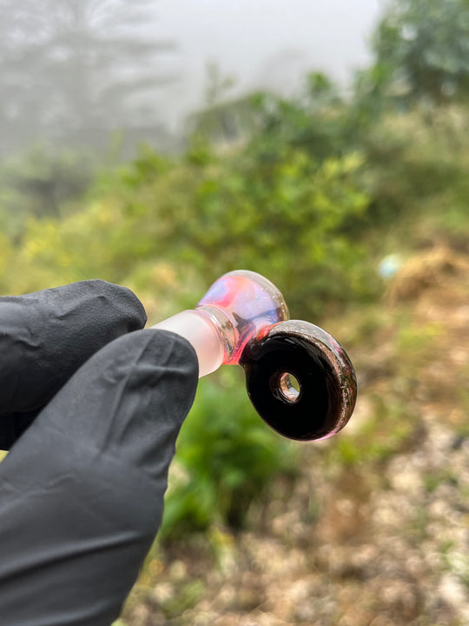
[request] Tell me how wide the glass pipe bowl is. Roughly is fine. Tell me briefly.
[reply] The real-world width of the glass pipe bowl is close to 3 cm.
